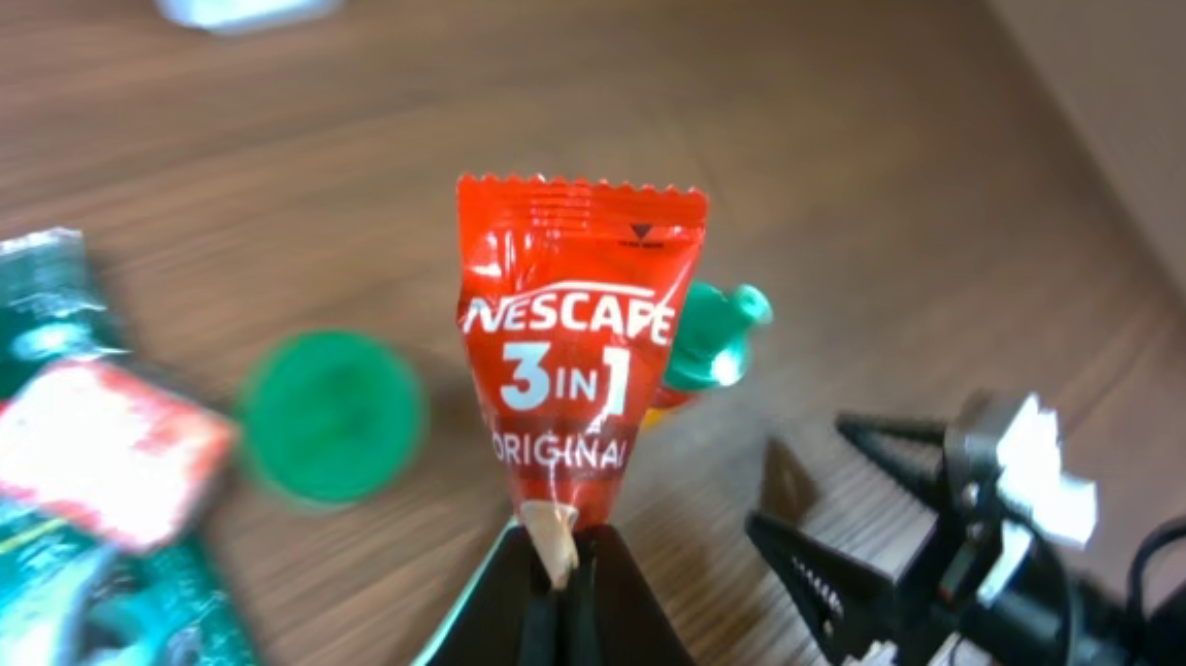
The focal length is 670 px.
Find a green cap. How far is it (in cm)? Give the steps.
Location: (337, 405)
Edges: (246, 418), (423, 418)
Size in the image = 423 - 246 = 177 px
Physical size ≈ 6.4 cm
Depth = focal length × physical size / size in the image = 670 × 6.4 / 177 = 24.2 cm
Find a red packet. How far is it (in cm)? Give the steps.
Location: (102, 450)
Edges: (6, 408), (194, 502)
Size in the image = √((194 - 6)² + (502 - 408)²) = 210 px
Physical size ≈ 7.8 cm
Depth = focal length × physical size / size in the image = 670 × 7.8 / 210 = 24.9 cm
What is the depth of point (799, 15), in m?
0.567
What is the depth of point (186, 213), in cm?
33.5
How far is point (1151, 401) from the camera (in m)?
0.589
